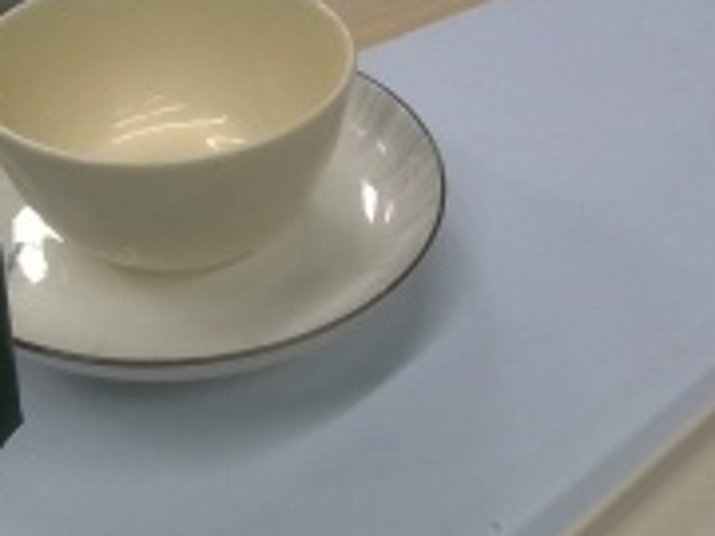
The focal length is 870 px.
Find the cup. Give the pixel, then the depth in centimetres.
152,113, 33 cm

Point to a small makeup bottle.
Not in this picture

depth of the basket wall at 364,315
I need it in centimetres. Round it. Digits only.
Not found

